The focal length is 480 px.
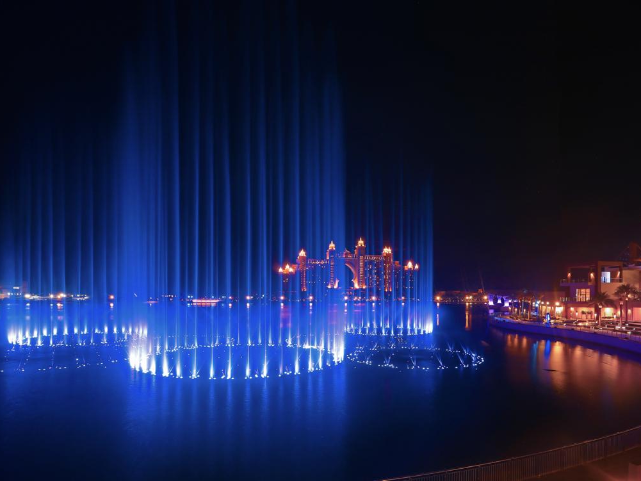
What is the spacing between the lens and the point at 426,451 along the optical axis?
11.9 metres

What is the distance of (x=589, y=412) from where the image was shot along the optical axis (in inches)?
609

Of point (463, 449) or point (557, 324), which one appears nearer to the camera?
point (463, 449)

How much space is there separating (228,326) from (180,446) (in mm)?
35877

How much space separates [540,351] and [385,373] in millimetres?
14326

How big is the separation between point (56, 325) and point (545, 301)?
188 feet

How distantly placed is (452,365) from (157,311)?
157 ft

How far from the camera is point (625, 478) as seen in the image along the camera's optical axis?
330 inches

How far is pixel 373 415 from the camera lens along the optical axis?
14.7m

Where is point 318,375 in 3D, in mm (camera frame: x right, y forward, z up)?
(-104, 20327, -5658)

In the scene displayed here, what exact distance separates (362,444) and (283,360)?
11.9 metres

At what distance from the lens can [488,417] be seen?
582 inches

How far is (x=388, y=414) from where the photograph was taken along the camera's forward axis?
584 inches

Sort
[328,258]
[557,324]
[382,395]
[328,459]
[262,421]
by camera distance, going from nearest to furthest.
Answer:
[328,459], [262,421], [382,395], [557,324], [328,258]

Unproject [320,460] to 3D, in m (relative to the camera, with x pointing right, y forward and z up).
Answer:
(-0.01, 11.19, -5.08)

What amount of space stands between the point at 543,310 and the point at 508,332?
1894 cm

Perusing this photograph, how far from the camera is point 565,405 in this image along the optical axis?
53.8ft

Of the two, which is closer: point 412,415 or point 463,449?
point 463,449

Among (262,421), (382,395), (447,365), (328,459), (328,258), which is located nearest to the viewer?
(328,459)

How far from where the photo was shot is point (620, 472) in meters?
8.67

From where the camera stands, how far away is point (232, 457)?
11271 millimetres

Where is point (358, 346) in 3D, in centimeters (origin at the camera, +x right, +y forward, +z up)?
(238, 3067, -672)
